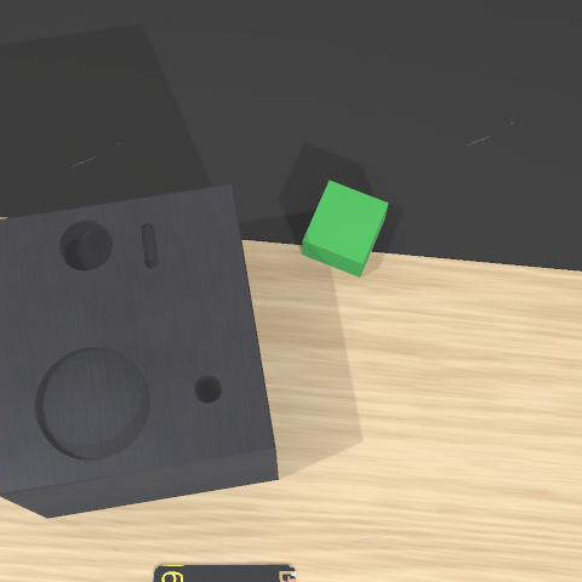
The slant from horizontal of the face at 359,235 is 0°.
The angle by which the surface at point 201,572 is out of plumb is 90°.
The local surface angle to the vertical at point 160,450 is 90°.
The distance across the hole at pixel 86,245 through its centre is 18 millimeters.
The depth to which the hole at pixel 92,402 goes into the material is 5 millimeters.
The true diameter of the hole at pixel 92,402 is 38 millimeters.
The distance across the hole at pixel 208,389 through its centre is 9 millimeters.
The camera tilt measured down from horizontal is 73°.
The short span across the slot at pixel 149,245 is 5 millimeters.
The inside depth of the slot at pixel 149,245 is 3 millimeters.
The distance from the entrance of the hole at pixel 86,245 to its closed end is 11 millimeters.
